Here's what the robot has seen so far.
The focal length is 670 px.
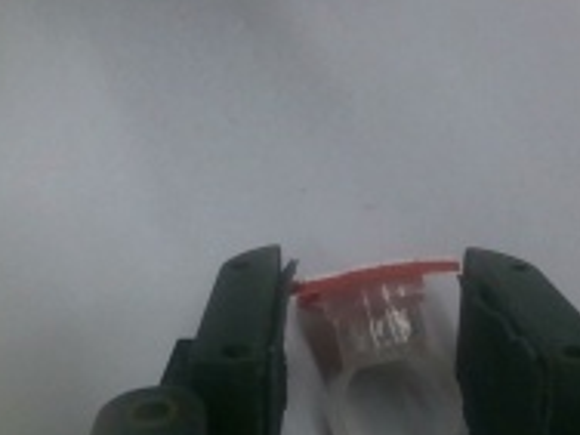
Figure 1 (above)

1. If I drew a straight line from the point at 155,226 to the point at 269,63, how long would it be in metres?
0.047
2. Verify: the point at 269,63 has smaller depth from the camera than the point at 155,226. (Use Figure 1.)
no
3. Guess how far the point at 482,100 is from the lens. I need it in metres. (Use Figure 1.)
0.143
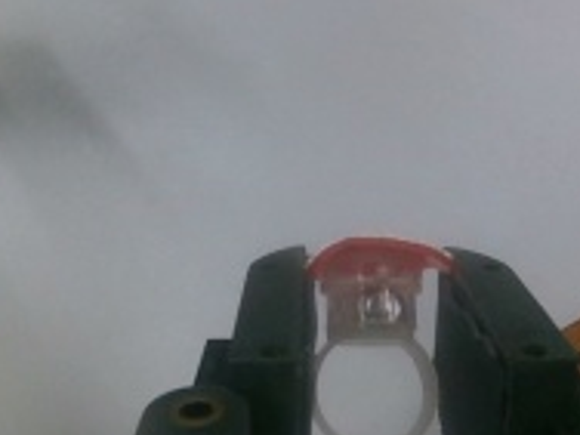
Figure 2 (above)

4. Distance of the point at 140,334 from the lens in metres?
0.215
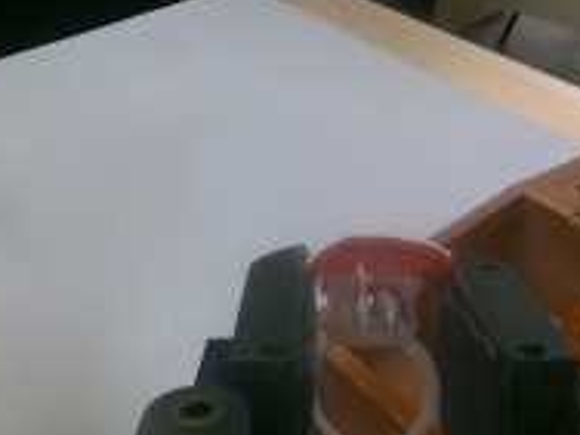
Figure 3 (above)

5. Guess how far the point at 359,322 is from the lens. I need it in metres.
0.082
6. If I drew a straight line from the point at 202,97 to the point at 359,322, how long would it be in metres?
0.405
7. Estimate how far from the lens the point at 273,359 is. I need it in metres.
0.071
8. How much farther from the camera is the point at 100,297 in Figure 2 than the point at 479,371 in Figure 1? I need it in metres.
0.144
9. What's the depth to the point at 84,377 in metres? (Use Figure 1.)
0.112
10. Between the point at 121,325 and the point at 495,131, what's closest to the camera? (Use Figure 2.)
point at 121,325
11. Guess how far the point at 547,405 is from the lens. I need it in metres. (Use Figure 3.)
0.068
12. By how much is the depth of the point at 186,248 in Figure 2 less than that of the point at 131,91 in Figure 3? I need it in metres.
0.242
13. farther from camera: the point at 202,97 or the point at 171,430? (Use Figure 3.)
point at 202,97
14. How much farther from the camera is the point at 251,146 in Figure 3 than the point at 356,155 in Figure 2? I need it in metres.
0.152
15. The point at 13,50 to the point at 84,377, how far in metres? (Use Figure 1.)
0.080
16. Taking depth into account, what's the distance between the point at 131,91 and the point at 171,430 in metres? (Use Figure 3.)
0.442
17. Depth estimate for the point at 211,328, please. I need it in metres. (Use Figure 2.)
0.214
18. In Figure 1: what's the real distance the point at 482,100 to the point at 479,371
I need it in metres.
0.076
